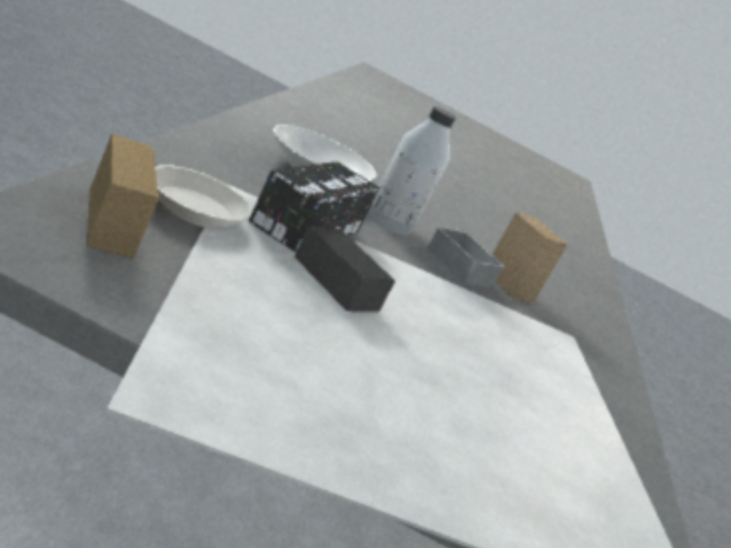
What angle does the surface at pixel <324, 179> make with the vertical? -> 90 deg
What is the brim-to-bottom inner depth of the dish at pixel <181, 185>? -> 0.6 inches
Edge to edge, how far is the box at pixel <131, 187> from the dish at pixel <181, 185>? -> 0.5 inches
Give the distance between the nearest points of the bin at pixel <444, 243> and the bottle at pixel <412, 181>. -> 1.1 inches
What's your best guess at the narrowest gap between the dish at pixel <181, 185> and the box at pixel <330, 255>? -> 2.1 inches
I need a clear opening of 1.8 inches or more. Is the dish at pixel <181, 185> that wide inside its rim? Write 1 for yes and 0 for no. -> 1
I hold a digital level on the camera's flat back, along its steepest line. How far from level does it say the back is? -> 69 deg
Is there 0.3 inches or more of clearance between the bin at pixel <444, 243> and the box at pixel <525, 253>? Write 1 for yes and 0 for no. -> 1
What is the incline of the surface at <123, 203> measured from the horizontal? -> 90 deg
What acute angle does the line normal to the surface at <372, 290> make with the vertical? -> 88 deg
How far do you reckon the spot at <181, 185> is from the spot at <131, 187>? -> 6.9 inches
